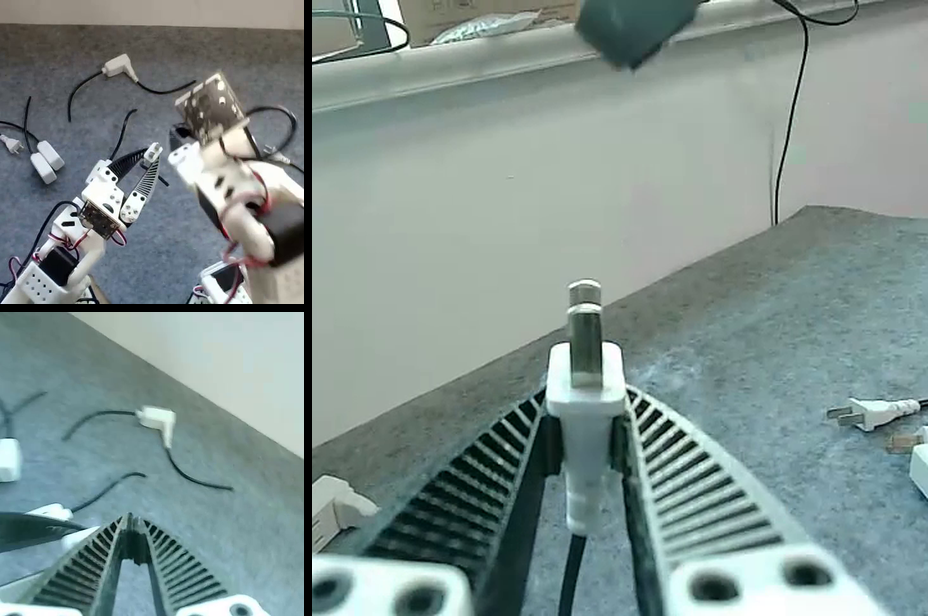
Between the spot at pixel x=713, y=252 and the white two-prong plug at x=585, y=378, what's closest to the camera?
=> Should be the white two-prong plug at x=585, y=378.
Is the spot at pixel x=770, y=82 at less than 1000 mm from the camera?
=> yes
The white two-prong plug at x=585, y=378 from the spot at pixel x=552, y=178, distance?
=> Approximately 426 mm.
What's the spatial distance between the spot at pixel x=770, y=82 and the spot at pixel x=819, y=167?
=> It's about 140 mm.
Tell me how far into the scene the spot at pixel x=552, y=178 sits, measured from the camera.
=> Roughly 526 mm from the viewpoint.
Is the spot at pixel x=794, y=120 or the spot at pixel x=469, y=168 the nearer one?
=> Should be the spot at pixel x=469, y=168.
